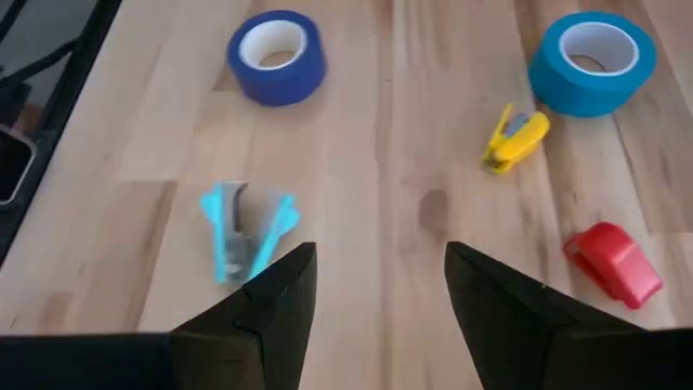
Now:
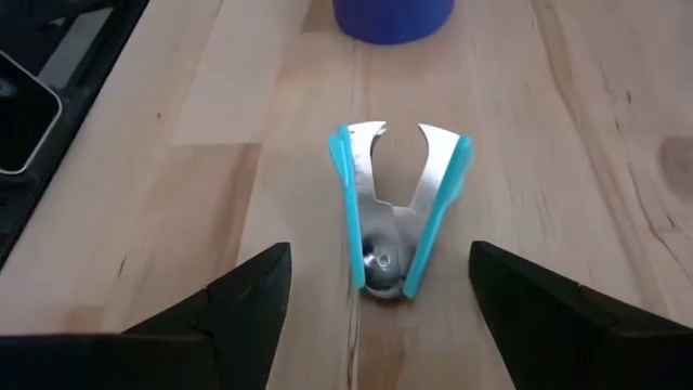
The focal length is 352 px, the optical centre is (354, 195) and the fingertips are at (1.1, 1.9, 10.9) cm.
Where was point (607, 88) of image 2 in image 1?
[406, 152]
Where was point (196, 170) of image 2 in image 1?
[133, 201]
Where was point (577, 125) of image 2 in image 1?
[380, 178]
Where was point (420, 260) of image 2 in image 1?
[254, 269]
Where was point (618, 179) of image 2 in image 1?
[392, 218]
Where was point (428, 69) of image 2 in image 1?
[297, 128]
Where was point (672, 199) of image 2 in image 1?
[418, 233]
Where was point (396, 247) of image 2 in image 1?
[243, 261]
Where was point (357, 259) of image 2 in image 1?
[220, 267]
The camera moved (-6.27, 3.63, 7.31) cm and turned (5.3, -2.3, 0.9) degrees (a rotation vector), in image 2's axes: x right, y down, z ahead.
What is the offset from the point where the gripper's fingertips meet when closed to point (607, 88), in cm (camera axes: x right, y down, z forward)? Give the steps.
Same point in image 1: (406, 152)
Lens distortion: small
With the camera's turn undone = (406, 152) rotated by (-5.3, 2.3, -0.9) degrees = (420, 184)
Parallax in x = 420 - 607 = -187 px
Pixels from centre = 420 - 354 = 66 px
Depth = (focal length * move right - pixels from centre * move ahead) / parallax = (352 * (-6.27) - 66 * 7.31) / (-187) = (-2207.04 - 482.46) / (-187) = -2689.5 / (-187) = 14.4 cm
Right of the camera ≈ 10.5 cm
Down from the camera ≈ -4.4 cm
Offset = (right, down, depth) - fingertips = (10.5, -4.4, 14.4) - (1.1, 1.9, 10.9) = (9.4, -6.3, 3.5) cm
Is that point where the fingertips would close? no
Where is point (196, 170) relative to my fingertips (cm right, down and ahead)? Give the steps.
Same point in image 1: (133, 201)
Lens distortion: small
With the camera's turn undone = (133, 201) rotated by (-5.3, 2.3, -0.9) degrees = (151, 236)
Parallax in y = 236 - 170 = 66 px
Pixels from centre = 236 - 195 = 41 px
Depth = (focal length * move down - pixels from centre * move ahead) / parallax = (352 * 3.63 - 41 * 7.31) / 66 = (1277.76 - 299.71) / 66 = 978.05 / 66 = 14.8 cm
Right of the camera = (x - centre x) * depth / focal length = (196 - 354) * 14.8 / 352 = -6.6 cm
Down from the camera = (y - centre y) * depth / focal length = (170 - 195) * 14.8 / 352 = -1.1 cm
Offset = (right, down, depth) - fingertips = (-6.6, -1.1, 14.8) - (1.1, 1.9, 10.9) = (-7.7, -3.0, 3.9) cm
Is that point where the fingertips would close? no
